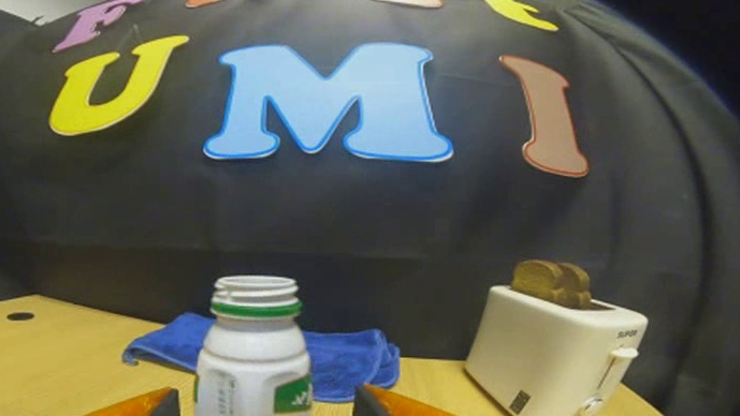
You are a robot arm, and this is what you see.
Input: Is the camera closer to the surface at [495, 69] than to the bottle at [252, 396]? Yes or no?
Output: no
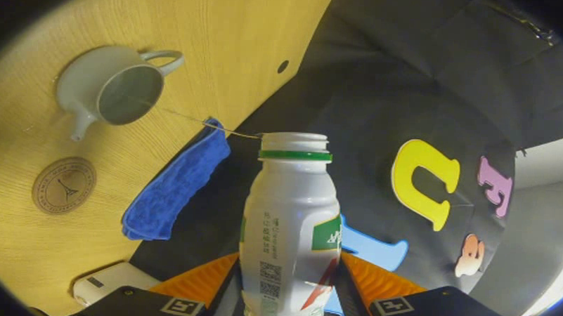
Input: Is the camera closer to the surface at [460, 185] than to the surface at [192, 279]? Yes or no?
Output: no
